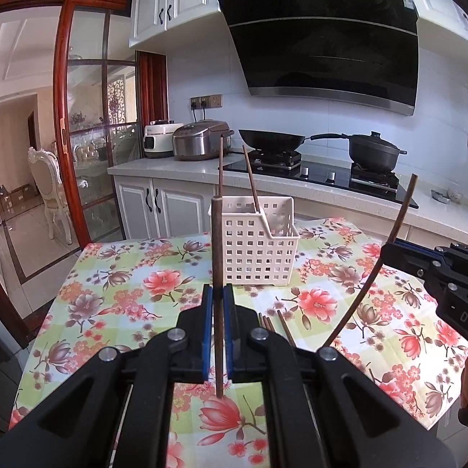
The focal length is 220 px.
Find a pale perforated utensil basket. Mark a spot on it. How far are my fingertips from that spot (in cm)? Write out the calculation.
Where the fingertips would meet: pixel (217, 294), depth ~ 13.1 cm
Pale perforated utensil basket: pixel (259, 242), depth ~ 36.0 cm
Ahead = object depth - fingertip depth = 36.0 - 13.1 = 22.9 cm
Right of the fingertips ~ 6.8 cm
Down from the fingertips ~ -2.5 cm
Distance = sqrt(ahead**2 + right**2 + down**2) = sqrt(22.9**2 + 6.8**2 + (-2.5)**2) = 24.0 cm
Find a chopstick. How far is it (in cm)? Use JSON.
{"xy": [376, 270], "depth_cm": 14.0}
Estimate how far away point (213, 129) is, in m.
1.085
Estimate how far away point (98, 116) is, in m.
1.184
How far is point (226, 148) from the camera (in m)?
1.205
